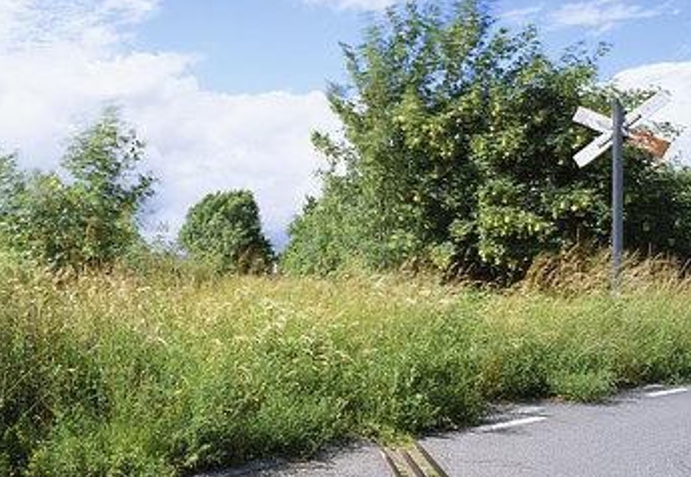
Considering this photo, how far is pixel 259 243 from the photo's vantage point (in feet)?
171

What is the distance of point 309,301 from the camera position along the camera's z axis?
6.89 meters

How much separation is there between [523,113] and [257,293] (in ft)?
37.7

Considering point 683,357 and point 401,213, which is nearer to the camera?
point 683,357

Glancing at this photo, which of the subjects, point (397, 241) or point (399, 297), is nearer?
point (399, 297)

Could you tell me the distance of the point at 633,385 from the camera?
27.6 ft

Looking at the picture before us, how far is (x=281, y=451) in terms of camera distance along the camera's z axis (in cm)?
462

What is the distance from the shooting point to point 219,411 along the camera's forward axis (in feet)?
14.1

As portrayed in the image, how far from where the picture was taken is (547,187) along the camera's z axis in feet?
51.9

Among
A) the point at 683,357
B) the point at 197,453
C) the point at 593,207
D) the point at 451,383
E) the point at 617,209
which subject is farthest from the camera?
the point at 593,207

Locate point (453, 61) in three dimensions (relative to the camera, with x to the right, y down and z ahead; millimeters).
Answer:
(2917, -4920, 16725)

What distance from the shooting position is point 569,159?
15974 millimetres

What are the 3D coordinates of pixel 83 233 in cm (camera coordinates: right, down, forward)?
(-460, -9, 945)

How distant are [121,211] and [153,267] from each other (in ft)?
13.3

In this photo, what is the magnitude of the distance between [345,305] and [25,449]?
4.05 meters

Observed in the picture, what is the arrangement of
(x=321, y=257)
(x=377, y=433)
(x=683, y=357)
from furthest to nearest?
(x=321, y=257) > (x=683, y=357) > (x=377, y=433)

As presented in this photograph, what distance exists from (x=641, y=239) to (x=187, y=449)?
16.7 meters

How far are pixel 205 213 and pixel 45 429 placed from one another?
47958 mm

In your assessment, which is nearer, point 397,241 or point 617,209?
point 617,209

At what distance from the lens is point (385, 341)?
250 inches

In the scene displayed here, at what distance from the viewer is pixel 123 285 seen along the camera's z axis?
5350 millimetres

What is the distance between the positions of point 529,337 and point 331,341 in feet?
10.2

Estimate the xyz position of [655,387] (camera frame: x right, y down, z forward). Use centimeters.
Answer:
(415, 205, 830)
